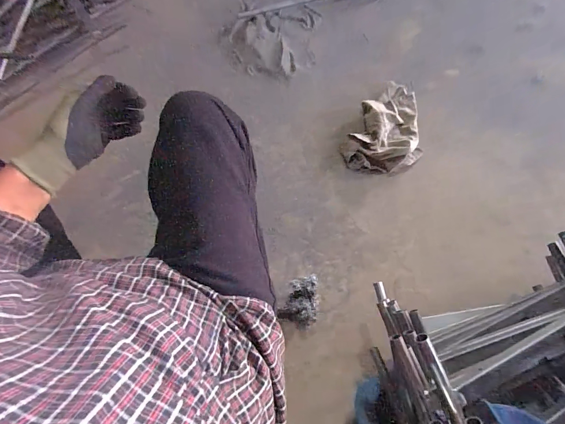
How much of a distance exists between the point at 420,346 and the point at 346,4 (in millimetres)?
1292

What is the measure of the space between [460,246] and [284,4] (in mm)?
1082

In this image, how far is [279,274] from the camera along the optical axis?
0.863m

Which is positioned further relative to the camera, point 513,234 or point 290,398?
point 513,234

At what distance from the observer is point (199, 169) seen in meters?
0.537

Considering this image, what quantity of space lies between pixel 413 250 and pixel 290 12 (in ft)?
3.334

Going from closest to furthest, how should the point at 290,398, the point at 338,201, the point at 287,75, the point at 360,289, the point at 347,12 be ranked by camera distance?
1. the point at 290,398
2. the point at 360,289
3. the point at 338,201
4. the point at 287,75
5. the point at 347,12

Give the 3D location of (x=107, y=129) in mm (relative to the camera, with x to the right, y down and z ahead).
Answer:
(-262, -124, 482)

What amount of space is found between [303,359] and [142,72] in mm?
1202

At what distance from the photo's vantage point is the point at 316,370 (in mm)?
794

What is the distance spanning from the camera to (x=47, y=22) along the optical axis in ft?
4.532

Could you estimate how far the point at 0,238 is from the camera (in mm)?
381

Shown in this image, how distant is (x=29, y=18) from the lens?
136.5 centimetres

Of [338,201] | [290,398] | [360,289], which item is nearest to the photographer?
[290,398]

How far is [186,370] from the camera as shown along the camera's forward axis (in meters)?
0.260

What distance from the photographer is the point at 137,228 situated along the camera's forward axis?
998 millimetres

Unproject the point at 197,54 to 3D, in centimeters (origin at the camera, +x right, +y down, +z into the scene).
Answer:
(-32.2, -60.1, 122.1)

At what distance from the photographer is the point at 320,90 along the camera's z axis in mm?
1124

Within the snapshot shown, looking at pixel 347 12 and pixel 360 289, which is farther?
pixel 347 12

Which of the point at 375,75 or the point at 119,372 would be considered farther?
the point at 375,75

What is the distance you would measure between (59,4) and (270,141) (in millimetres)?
1161

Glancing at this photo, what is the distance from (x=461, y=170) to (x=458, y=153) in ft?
0.185

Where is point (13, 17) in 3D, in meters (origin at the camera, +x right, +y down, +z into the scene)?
(-1.134, -0.822, 1.353)
